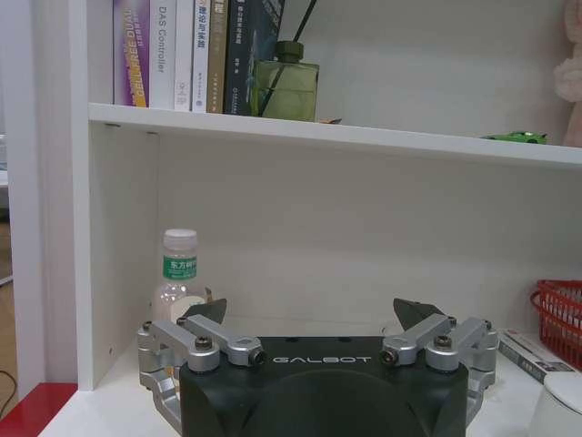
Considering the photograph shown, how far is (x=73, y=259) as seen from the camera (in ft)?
2.184

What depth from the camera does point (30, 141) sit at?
62.1cm

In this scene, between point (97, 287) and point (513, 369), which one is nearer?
point (97, 287)

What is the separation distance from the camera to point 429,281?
697 millimetres

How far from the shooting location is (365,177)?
0.656 m

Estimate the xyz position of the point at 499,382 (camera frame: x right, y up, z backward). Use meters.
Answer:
(0.314, -0.241, -0.538)

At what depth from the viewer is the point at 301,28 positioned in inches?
19.91

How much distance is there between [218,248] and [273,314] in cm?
16.5

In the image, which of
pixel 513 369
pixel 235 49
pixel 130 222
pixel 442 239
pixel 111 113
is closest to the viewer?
pixel 111 113

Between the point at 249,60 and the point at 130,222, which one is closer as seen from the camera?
the point at 249,60

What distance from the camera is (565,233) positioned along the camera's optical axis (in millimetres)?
692

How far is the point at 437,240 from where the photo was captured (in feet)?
2.240

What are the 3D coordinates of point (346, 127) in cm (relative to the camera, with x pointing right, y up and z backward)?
(6.0, 10.7, -39.9)

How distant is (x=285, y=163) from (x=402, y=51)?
281 millimetres

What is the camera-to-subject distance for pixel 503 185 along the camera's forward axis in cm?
66.9

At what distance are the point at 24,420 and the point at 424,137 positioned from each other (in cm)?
75.6

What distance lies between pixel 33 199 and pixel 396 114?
2.192ft

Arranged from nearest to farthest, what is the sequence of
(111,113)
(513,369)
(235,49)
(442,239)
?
(111,113), (235,49), (513,369), (442,239)

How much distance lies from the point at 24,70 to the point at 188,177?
32.3 centimetres

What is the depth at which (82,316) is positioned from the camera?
1.394ft

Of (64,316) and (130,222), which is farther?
(64,316)

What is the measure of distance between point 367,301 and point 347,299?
0.040 metres

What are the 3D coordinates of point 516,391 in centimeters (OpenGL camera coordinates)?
(32.9, -24.6, -52.0)
